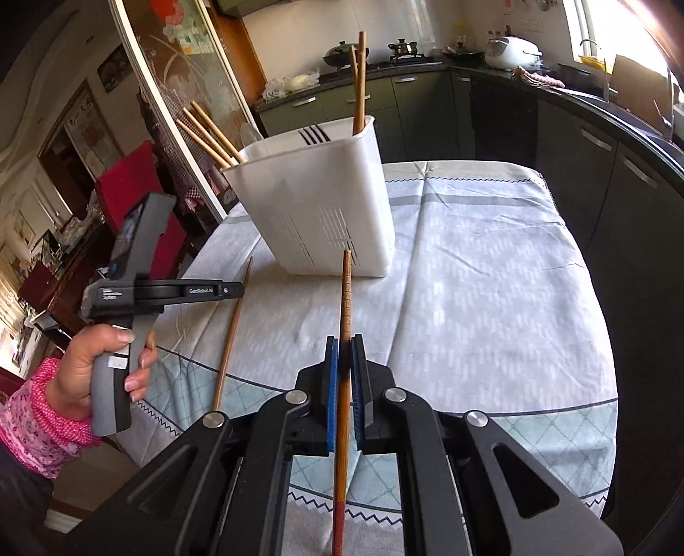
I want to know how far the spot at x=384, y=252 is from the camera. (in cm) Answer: Looks like 25.6 centimeters.
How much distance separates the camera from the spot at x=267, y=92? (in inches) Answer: Roughly 57.7 inches.
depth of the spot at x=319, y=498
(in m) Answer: Roughly 0.156 meters from the viewpoint.
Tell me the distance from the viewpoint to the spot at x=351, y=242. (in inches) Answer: It's roughly 9.9 inches from the lens.
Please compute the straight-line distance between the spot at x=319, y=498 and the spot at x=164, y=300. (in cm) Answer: Close to 20.1 centimeters.
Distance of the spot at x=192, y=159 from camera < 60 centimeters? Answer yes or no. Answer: no
